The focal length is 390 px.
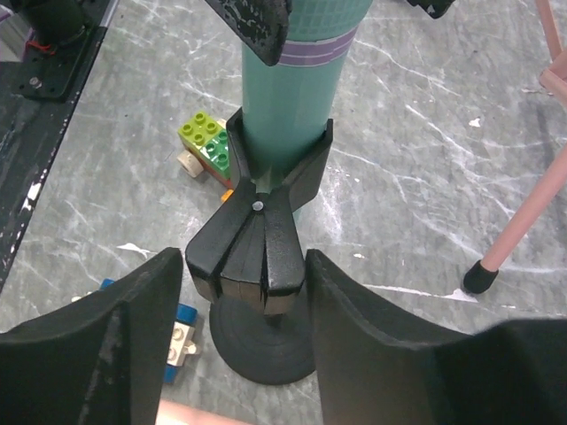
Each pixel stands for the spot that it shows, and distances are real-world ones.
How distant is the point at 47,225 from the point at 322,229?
0.275m

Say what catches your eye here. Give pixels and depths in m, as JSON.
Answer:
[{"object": "forked black clip", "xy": [263, 221], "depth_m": 0.133}]

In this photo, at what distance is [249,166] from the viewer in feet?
0.505

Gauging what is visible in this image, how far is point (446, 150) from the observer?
0.390m

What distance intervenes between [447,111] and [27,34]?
0.522 m

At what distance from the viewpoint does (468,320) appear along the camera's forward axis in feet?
1.089

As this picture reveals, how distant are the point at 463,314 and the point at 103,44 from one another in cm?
49.2

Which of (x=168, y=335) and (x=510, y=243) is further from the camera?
(x=510, y=243)

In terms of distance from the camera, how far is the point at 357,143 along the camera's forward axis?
396mm

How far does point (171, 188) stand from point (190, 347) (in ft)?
0.525

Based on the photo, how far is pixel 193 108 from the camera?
418mm

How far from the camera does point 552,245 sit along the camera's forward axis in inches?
13.90

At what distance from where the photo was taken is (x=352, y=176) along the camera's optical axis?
382 mm

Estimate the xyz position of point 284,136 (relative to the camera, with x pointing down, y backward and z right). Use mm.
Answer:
(-27, -139, 0)

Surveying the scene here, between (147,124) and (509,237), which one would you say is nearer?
(509,237)

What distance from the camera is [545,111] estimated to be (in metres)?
0.403

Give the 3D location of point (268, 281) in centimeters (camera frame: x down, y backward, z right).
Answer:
(2.1, -11.8, -0.5)

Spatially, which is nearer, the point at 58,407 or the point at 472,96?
the point at 58,407
